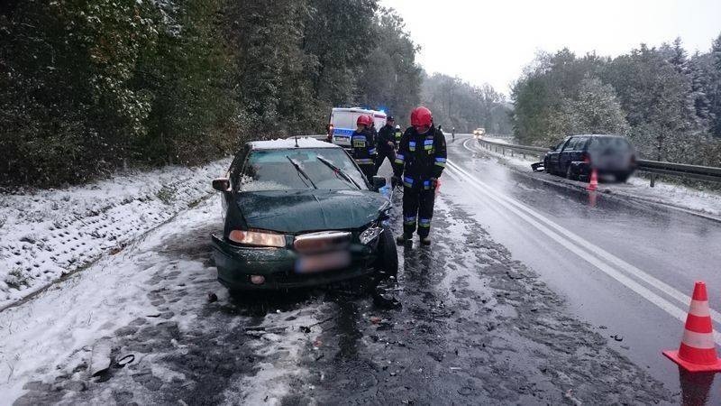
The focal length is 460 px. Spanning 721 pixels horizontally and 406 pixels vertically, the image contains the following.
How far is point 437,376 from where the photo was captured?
133 inches

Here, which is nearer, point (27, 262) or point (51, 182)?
point (27, 262)

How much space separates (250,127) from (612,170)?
18334 mm

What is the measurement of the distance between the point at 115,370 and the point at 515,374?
9.88ft

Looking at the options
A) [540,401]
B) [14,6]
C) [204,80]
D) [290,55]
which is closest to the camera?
[540,401]

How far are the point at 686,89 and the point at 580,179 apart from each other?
40.1m

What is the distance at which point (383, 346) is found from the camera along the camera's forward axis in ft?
12.6

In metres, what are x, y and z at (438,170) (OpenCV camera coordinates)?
(1.14, -0.47, 6.79)

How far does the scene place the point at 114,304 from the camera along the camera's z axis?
4.87 m

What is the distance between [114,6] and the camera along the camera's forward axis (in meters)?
7.47

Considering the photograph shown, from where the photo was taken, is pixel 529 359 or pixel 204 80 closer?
pixel 529 359

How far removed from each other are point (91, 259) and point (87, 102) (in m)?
4.30

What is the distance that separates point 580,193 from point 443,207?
5.33 metres

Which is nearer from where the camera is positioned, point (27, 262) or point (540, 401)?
point (540, 401)

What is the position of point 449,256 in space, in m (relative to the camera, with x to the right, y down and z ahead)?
(1.24, 0.75, 6.46)

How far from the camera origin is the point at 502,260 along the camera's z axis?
20.8ft

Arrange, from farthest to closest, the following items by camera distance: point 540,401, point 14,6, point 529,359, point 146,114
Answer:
point 146,114 > point 14,6 > point 529,359 > point 540,401

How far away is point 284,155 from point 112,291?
258 cm

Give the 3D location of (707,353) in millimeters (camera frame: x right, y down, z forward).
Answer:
(2606, 1128, 3486)

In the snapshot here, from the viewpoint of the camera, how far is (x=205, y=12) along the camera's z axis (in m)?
13.2

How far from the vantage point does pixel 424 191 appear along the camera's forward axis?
22.9ft

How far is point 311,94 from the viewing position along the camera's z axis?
32.4m

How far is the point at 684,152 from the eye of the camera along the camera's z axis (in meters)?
28.8
